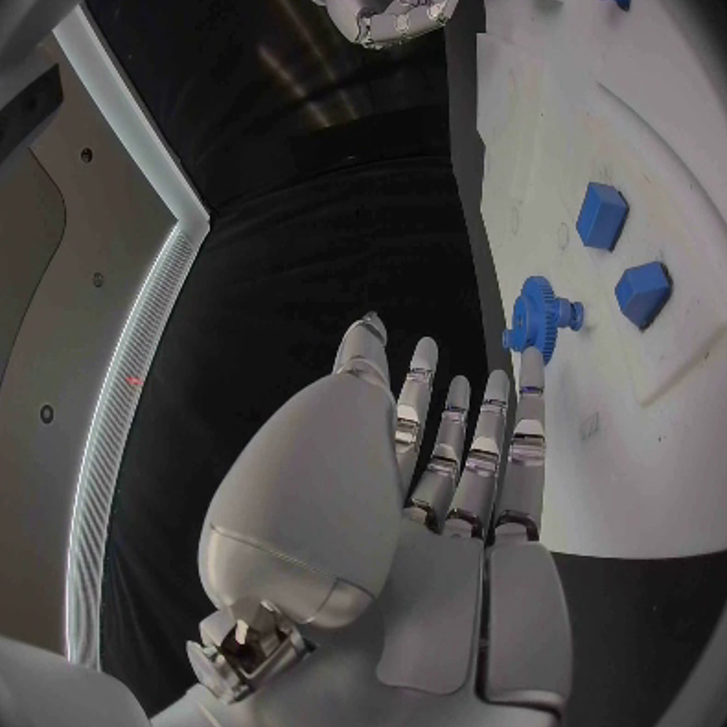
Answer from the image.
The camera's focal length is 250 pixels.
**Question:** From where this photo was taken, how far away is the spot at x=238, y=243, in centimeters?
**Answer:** approximately 110.8 centimeters

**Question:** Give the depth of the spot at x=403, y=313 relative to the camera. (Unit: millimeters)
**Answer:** approximately 704 millimeters

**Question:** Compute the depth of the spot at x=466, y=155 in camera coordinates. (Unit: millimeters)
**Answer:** approximately 351 millimeters

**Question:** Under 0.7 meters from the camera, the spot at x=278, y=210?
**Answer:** no

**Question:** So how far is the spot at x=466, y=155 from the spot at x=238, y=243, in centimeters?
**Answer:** approximately 114.0 centimeters

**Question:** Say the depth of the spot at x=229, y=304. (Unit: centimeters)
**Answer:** approximately 95.3 centimeters

